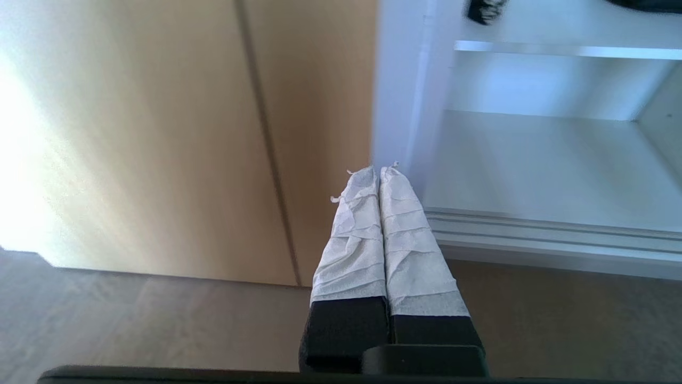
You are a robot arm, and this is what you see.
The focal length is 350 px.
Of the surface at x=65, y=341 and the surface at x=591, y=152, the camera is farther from the surface at x=591, y=152.
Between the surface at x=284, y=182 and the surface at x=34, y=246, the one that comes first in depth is the surface at x=284, y=182.
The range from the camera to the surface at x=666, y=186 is 97.9cm.
